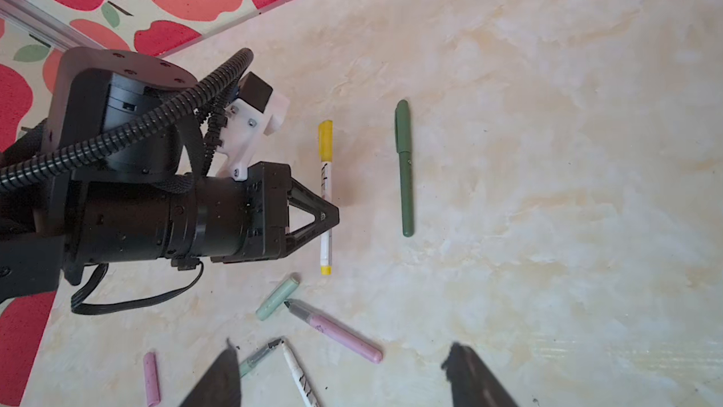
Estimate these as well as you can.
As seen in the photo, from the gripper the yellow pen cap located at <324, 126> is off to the left.
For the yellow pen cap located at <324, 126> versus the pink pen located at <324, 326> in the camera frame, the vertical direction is up.
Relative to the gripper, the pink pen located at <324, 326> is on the left.
